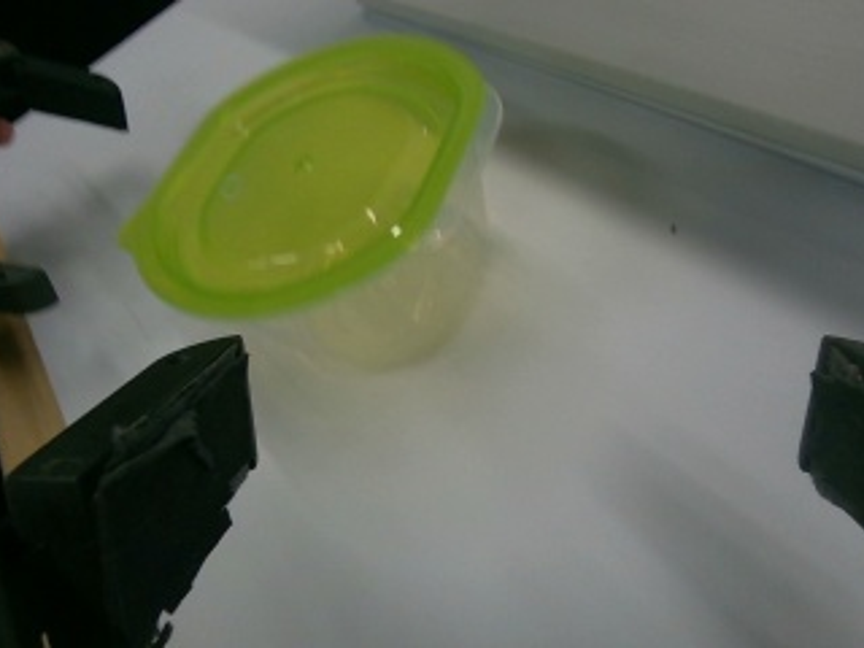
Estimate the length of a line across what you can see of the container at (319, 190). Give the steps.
Real span ≈ 10.1 cm
Edge pixels: (194, 131), (487, 243)
Span in the image = √((487 - 194)² + (243 - 131)²) = 314 px
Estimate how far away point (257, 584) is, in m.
0.170
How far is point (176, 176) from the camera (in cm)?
17.6
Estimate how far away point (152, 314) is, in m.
0.246
